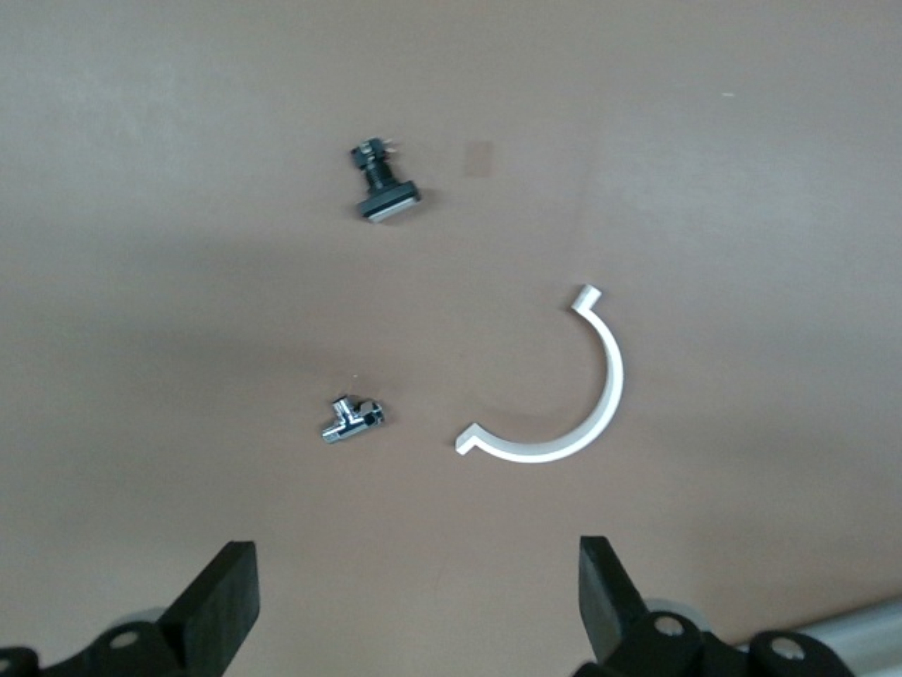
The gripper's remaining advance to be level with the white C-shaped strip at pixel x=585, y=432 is 345 mm.
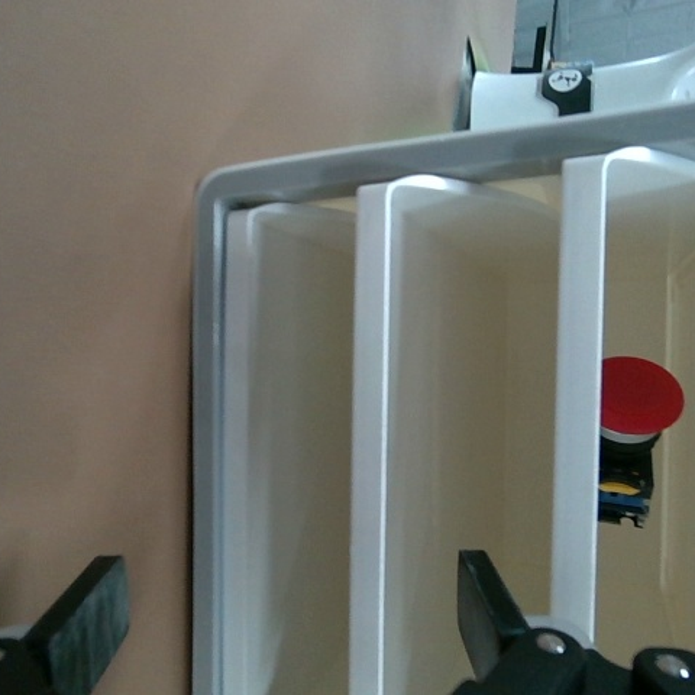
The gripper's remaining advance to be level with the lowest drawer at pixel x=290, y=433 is 96 mm.
